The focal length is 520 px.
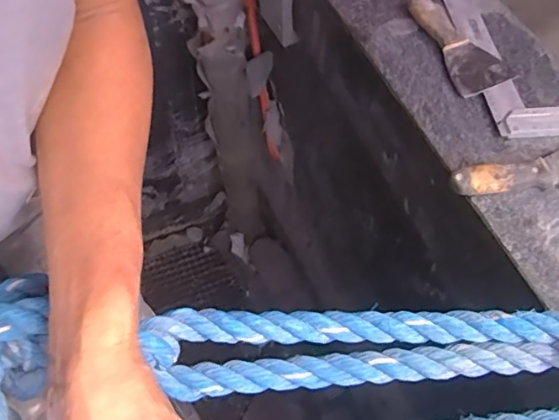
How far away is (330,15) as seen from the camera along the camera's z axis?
2.485 feet

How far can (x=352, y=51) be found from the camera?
0.716 m

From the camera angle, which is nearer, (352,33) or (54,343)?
(54,343)

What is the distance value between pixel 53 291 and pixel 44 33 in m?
0.145

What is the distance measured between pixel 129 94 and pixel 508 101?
475 mm

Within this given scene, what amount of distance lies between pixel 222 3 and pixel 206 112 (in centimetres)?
37.0

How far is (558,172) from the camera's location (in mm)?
570

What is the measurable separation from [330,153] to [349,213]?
0.136 meters

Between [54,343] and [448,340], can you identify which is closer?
[54,343]

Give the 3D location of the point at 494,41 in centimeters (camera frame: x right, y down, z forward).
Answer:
(28.7, -22.5, 70.0)

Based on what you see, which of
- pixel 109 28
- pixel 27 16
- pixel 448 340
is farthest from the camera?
pixel 448 340

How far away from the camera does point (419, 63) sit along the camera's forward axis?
2.235 feet

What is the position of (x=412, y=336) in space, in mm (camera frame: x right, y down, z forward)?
(91, 86, 373)

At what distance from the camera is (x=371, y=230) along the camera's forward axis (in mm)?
1013

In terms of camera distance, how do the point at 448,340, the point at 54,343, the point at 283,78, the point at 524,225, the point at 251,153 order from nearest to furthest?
the point at 54,343 < the point at 448,340 < the point at 524,225 < the point at 283,78 < the point at 251,153

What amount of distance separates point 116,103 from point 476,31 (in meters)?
0.560

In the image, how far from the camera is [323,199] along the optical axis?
1254 millimetres

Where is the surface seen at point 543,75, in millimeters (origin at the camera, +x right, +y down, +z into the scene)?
(338, -173, 678)

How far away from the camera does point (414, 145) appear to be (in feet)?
2.097

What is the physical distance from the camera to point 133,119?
334 millimetres

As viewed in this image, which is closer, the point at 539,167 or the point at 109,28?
the point at 109,28

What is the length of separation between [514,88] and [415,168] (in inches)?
5.96

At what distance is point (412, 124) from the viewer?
2.068 ft
